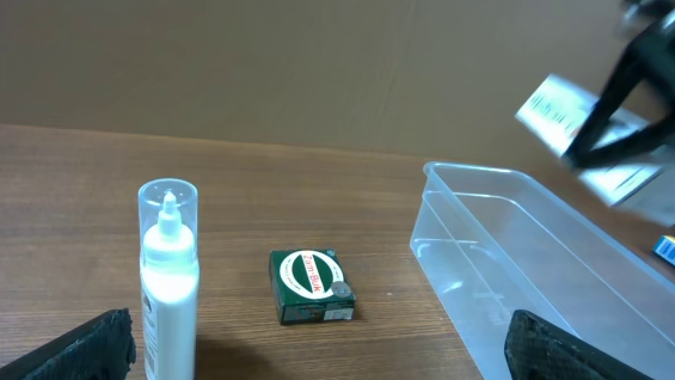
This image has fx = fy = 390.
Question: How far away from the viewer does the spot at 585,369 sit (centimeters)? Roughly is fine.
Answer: Close to 7 centimeters.

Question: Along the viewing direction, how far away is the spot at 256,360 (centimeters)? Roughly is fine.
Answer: The depth is 28 centimeters.

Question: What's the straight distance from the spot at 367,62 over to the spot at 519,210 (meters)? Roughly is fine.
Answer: Somewhere around 0.30 meters.

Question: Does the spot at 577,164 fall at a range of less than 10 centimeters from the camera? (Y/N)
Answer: N

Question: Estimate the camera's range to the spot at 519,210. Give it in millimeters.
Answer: It's about 439 millimeters away.

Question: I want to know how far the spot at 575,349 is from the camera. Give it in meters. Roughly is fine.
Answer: Around 0.07 meters.

